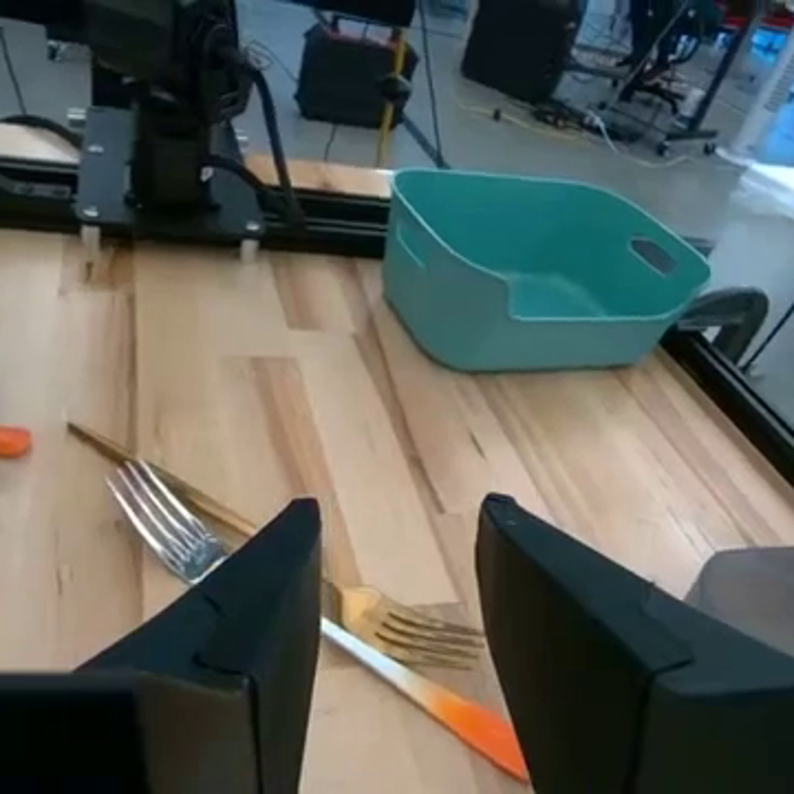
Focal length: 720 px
> Would a 2.4 inches advance of the TCP along its approach vector fall short of the golden fork at 424,640? Yes or no?
Yes
> How far is the golden fork at 424,640 displaced vertically from the end effector's aim, in the end effector frame? (in inches)
Down by 5.5 inches
> How far should you strafe to line up with the golden fork at 424,640? (in inches)
Right by 0.9 inches
